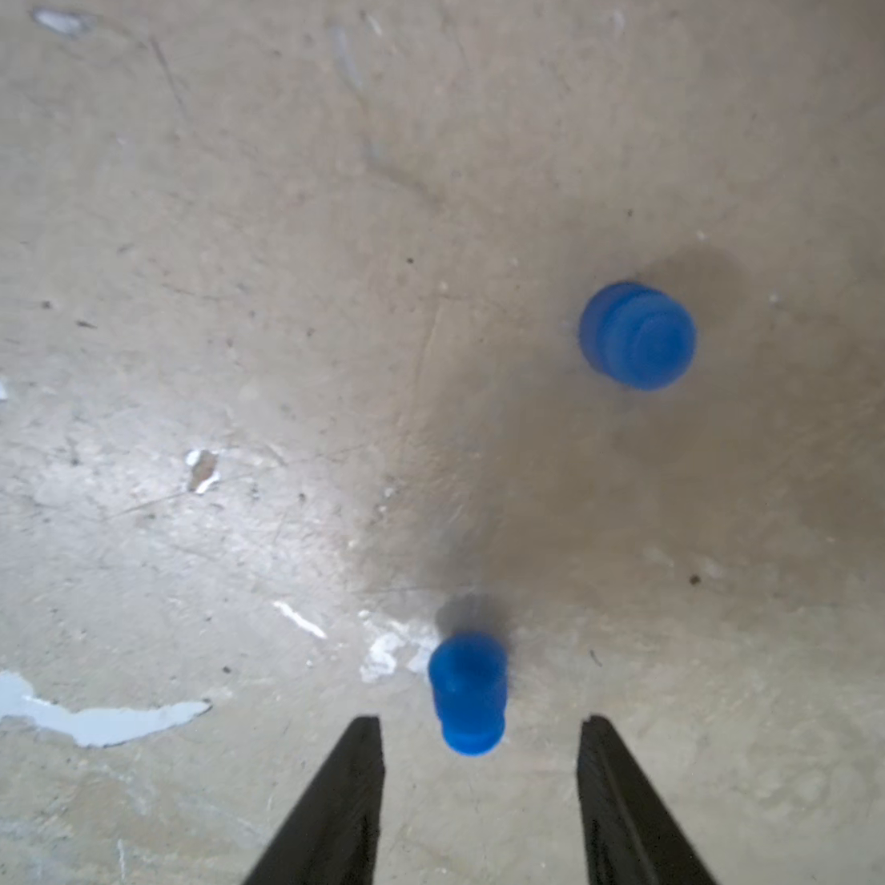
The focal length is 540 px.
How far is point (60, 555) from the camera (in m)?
0.110
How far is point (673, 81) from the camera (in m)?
0.089
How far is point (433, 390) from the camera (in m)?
0.103
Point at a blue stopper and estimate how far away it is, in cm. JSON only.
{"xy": [468, 667], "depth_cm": 11.2}
